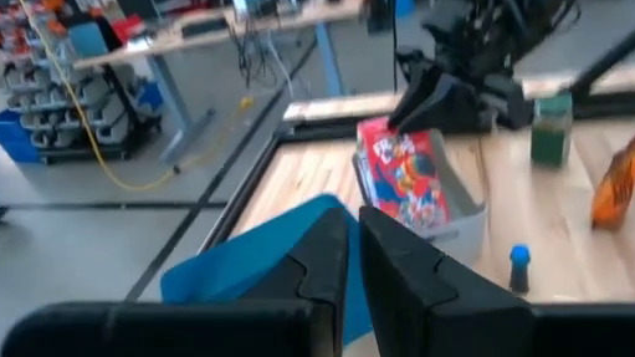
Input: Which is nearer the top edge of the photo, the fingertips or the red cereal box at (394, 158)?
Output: the red cereal box at (394, 158)
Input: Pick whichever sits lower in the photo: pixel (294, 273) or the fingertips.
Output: pixel (294, 273)
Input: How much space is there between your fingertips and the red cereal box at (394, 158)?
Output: 345 mm
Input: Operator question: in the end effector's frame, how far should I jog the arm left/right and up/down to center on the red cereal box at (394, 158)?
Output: right by 75 mm, down by 99 mm
